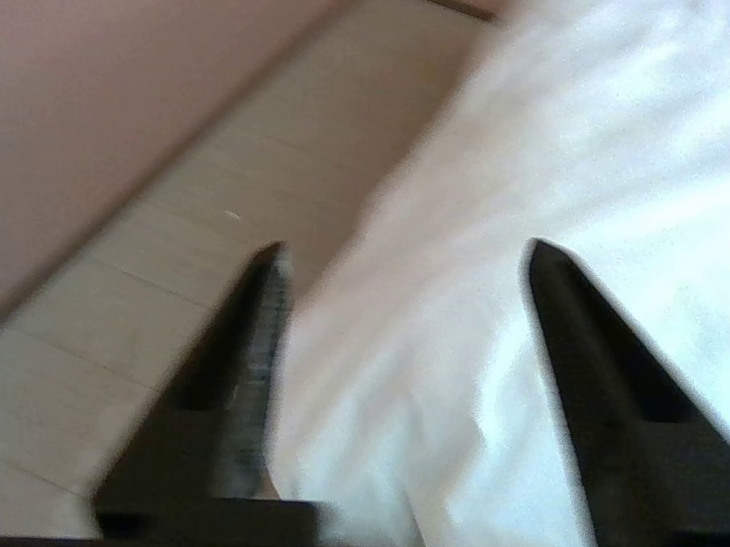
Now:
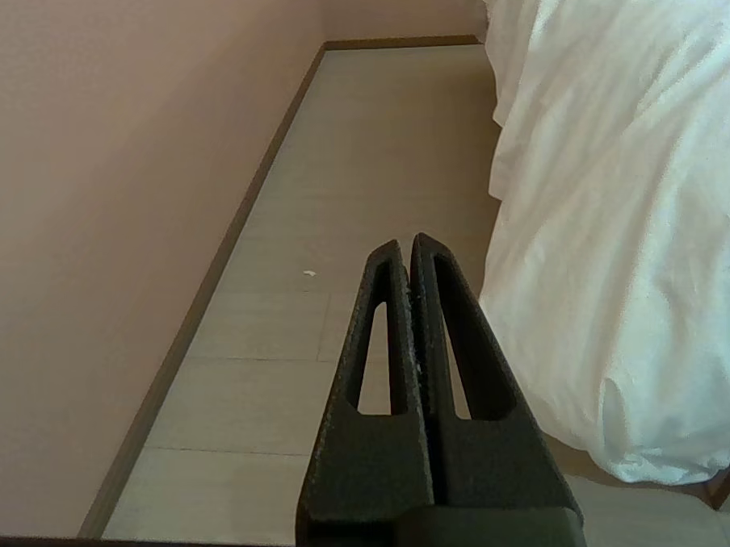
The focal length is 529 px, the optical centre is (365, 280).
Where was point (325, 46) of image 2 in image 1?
out of view
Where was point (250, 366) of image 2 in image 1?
[132, 284]
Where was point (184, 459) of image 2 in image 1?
[34, 347]
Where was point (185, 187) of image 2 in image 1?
[130, 94]
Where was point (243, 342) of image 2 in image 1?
[137, 259]
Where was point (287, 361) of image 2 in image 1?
[167, 293]
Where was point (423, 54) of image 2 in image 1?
[463, 24]
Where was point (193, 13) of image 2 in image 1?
out of view
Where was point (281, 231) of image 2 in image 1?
[226, 162]
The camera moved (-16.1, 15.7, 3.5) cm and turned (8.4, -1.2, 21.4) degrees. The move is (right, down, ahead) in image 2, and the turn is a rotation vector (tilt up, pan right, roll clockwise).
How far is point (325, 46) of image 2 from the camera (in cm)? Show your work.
In image 1: out of view, so can't triangulate
Depth by eye ≈ 242.2 cm
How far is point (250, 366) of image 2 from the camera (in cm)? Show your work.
In image 1: (132, 284)
Lens distortion: small
Without the rotation = (132, 284) rotated by (-8.4, 1.2, -21.4) degrees = (172, 445)
Parallax in y = 445 - 366 = 79 px
Pixels from centre = 445 - 280 = 165 px
Depth = (focal length × move down - pixels from centre × move ahead) / parallax = (529 × 15.7 - 165 × 3.5) / 79 = (8305.3 - 577.5) / 79 = 7727.8 / 79 = 97.8 cm
